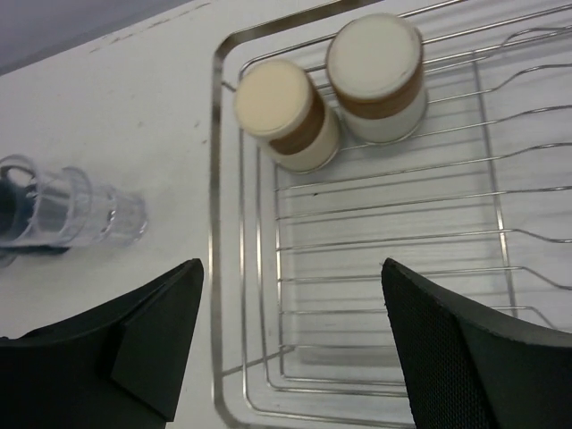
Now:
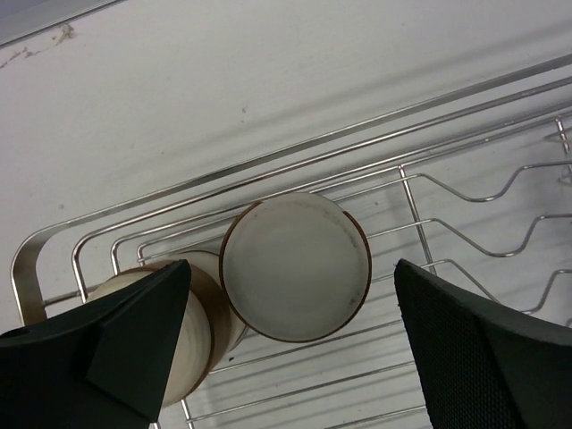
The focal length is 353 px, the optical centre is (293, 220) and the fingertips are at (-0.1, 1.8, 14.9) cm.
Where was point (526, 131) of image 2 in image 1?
out of view
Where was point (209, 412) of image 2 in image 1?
[291, 245]
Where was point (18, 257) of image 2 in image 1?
[221, 45]
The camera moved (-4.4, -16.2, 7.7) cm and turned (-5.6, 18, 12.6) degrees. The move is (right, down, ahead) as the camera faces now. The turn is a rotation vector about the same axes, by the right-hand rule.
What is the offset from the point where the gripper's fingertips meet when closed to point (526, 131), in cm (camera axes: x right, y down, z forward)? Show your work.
Match in image 1: out of view, so can't triangulate
Depth by eye ≈ 25.8 cm
Right of the camera ≈ 17.4 cm
Down from the camera ≈ -6.6 cm
Offset = (right, down, depth) − fingertips = (17.4, -6.6, 25.8) − (-0.1, 1.8, 14.9) = (17.5, -8.4, 10.9) cm
Between the fingers? no
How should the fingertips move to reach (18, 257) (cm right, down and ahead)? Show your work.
Match in image 1: (221, 45)
Lens distortion: small
Corrected for the turn = (221, 45) rotated by (5.6, -18, -12.6) degrees = (33, 7)
Shift in y = 7 − 257 = -250 px
Pixels from centre = 7 − 220 = -213 px
Depth = (focal length × move down − pixels from centre × move ahead) ÷ shift = (353 × (-16.2) − (-213) × 7.7) ÷ (-250) = (-5718.6 − (-1640.1)) ÷ (-250) = -4078.5 ÷ (-250) = 16.3 cm
Right of the camera ≈ -12.9 cm
Down from the camera ≈ 1.8 cm
Offset = (right, down, depth) − fingertips = (-12.9, 1.8, 16.3) − (-0.1, 1.8, 14.9) = (-12.8, 0.0, 1.4) cm
Between the fingers? no
